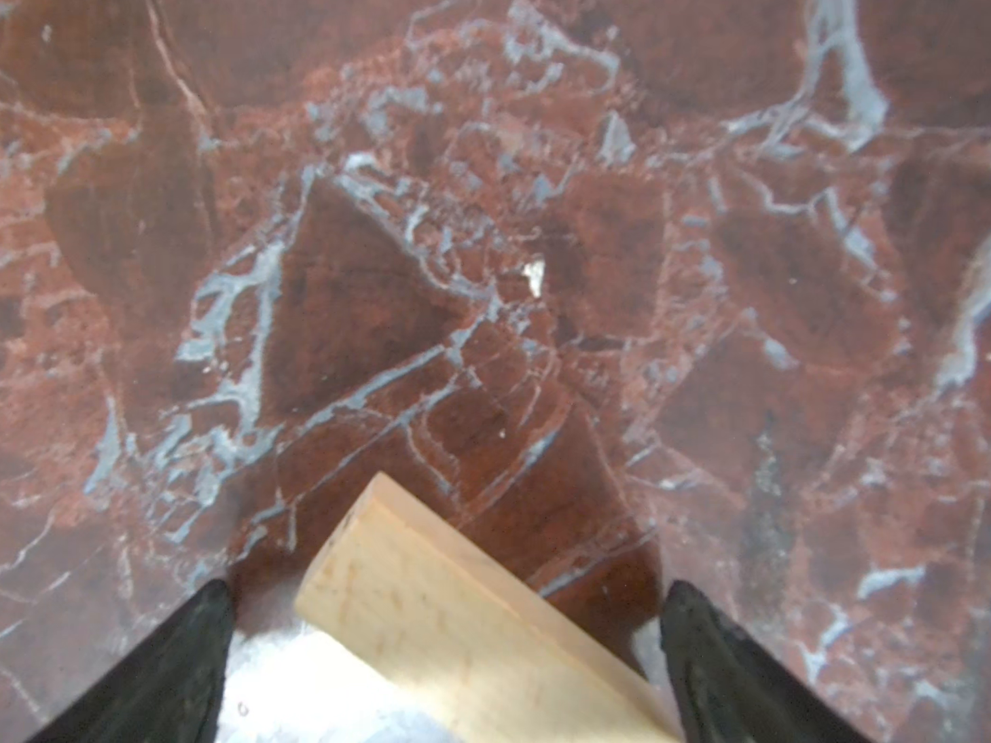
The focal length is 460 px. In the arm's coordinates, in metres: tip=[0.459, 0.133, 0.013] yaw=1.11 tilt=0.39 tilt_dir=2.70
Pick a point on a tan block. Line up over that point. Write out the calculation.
Tan block: at (485, 655)
Spot straight below the gripper: (438, 601)
Offset right in the image ≈ 0.008 m
Offset up in the image ≈ -0.004 m
Image right, in the arm's axes = (cos(yaw), sin(yaw)) = (cos(1.11), sin(1.11)) = (0.445, 0.896)
Image up, in the arm's axes = (-sin(yaw), cos(yaw)) = (-0.896, 0.445)
Move = offset right * image right + offset up * image up = 0.008 * (0.445, 0.896) + (-0.004) * (-0.896, 0.445) = (0.007, 0.005) m
New position = tip + move = (0.459, 0.133) + (0.007, 0.005) = (0.466, 0.138) m
Length of the move = sqrt(0.007^2 + 0.005^2) = 0.009 m
Lined up to begin with (within 0.02 m)? 0.009 < 0.02, so yes
